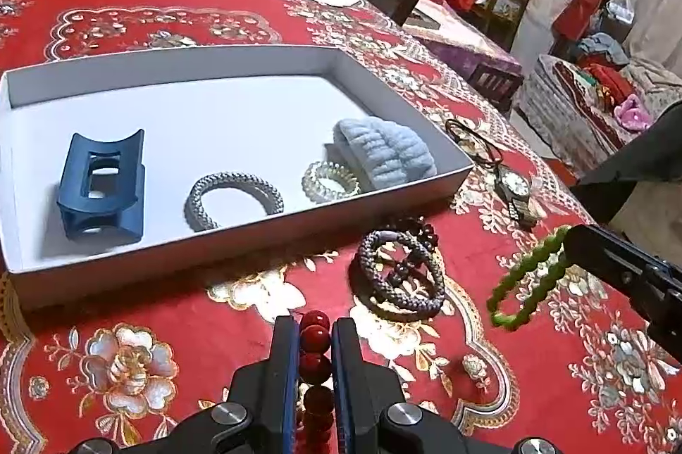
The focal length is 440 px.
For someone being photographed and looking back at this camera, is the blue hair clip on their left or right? right
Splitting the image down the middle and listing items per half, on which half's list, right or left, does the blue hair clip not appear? right
